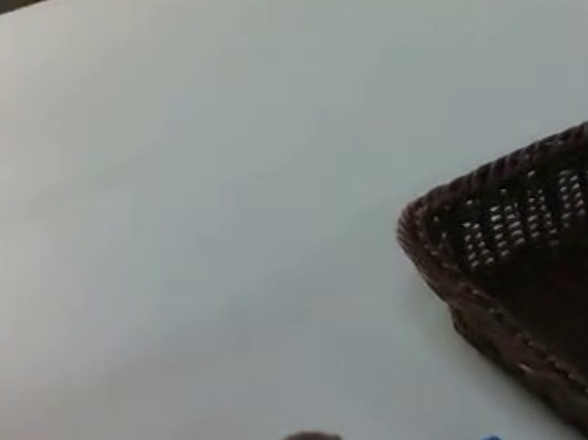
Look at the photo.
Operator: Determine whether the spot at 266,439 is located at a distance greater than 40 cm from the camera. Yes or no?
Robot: Yes.
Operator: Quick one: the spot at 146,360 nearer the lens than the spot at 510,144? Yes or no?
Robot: Yes.
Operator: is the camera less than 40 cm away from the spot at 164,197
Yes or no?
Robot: No.
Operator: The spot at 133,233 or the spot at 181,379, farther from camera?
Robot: The spot at 133,233.
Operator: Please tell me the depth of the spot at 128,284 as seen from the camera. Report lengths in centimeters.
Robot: 68.1 cm.
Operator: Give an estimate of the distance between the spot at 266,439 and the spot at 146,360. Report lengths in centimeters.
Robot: 9.2 cm.
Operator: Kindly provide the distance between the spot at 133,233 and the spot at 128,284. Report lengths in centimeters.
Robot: 5.1 cm.
